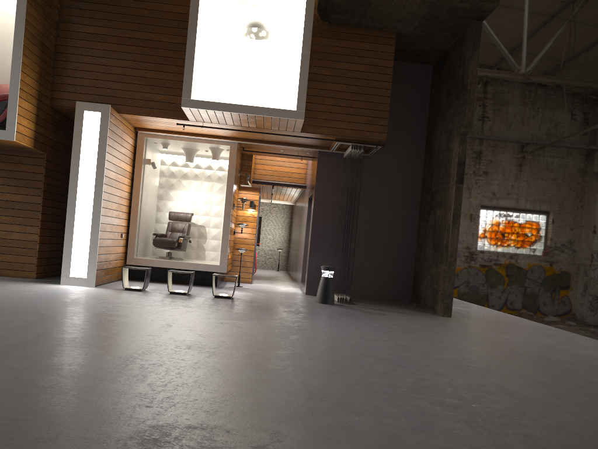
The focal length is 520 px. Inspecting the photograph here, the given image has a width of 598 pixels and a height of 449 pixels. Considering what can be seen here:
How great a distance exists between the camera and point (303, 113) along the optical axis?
8475mm

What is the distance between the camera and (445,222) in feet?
30.5

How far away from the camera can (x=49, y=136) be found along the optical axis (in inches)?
361

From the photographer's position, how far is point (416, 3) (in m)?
8.38

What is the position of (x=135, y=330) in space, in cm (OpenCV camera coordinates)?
(-166, 81, 524)

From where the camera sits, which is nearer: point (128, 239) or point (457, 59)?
point (457, 59)

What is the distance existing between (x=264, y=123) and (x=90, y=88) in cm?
319

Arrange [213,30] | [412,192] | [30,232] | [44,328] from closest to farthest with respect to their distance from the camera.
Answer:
[44,328]
[30,232]
[213,30]
[412,192]

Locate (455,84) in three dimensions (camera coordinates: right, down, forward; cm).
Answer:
(286, -302, 943)

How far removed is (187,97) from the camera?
835 centimetres

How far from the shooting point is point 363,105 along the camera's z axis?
9472 millimetres

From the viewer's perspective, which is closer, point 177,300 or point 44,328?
point 44,328

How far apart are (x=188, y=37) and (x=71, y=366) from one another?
632cm

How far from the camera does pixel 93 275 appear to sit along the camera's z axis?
8.73m

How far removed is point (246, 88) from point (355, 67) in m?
2.16

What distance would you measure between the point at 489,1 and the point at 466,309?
19.1 feet

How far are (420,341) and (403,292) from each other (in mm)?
4864

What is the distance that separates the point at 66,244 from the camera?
869cm

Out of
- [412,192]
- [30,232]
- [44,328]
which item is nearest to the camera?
[44,328]

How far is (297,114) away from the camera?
333 inches

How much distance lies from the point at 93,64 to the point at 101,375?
736 centimetres

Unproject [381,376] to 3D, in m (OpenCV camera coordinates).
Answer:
(0.67, 1.03, 4.22)

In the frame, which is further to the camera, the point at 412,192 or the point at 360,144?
the point at 412,192
